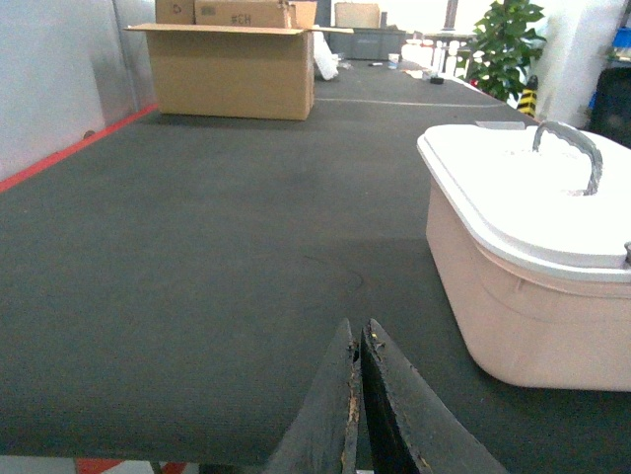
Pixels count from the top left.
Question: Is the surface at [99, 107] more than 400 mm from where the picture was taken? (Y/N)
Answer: Y

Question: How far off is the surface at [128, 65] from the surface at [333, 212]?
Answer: 944 mm

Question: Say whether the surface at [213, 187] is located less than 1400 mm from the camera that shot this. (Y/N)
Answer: Y

